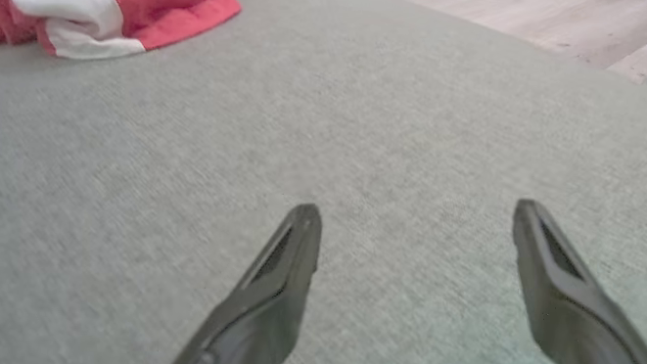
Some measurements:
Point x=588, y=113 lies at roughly 21.7 centimetres from the camera.
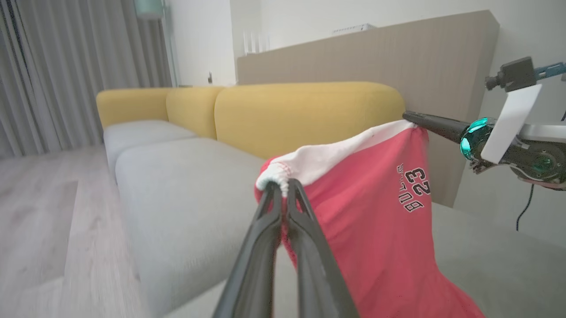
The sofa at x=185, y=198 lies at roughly 63.3 centimetres from the camera.
